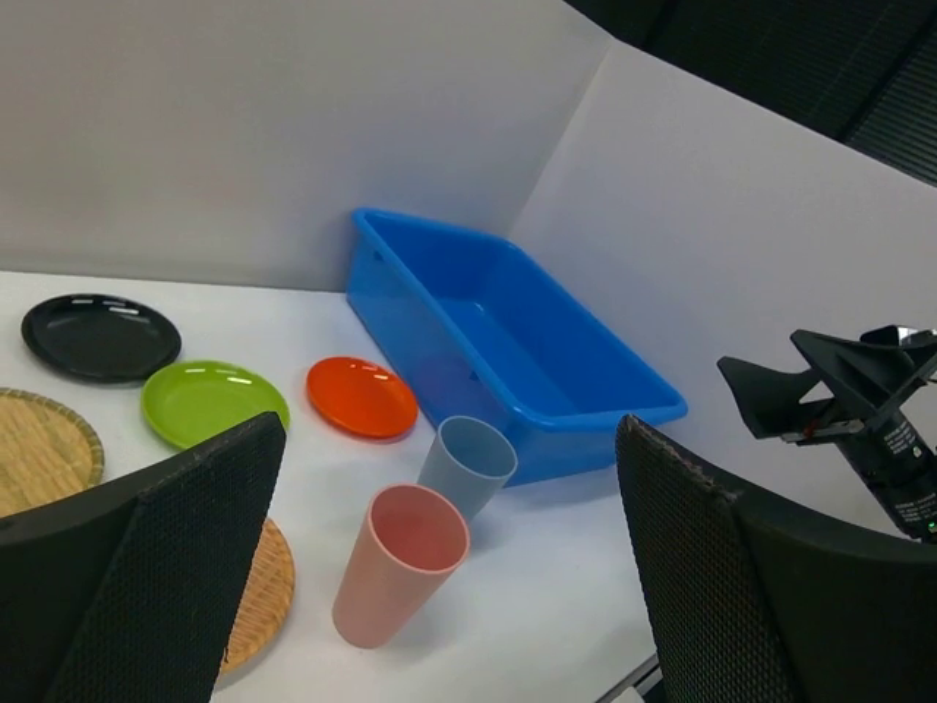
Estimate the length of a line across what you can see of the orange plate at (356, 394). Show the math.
Real size ≈ 14.9 cm
Edge pixels: (309, 371), (414, 424)
Size in the image = √((414 - 309)² + (424 - 371)²) = 118 px
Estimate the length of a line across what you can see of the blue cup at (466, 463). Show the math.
Real size ≈ 7.7 cm
Edge pixels: (435, 440), (500, 488)
Size in the image = √((500 - 435)² + (488 - 440)²) = 81 px
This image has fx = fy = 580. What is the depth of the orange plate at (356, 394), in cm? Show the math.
Depth = focal length · real size / size in the image = 580 · 14.9 / 118 = 73.2 cm
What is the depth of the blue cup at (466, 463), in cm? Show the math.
Depth = focal length · real size / size in the image = 580 · 7.7 / 81 = 55.1 cm
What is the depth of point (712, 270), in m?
0.885
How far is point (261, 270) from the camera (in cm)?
88.8
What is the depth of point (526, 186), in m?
1.110
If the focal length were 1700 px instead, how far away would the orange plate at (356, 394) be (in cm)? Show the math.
Depth = focal length · real size / size in the image = 1700 · 14.9 / 118 = 214.7 cm
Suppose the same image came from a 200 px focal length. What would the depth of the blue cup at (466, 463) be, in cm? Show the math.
Depth = focal length · real size / size in the image = 200 · 7.7 / 81 = 19.0 cm
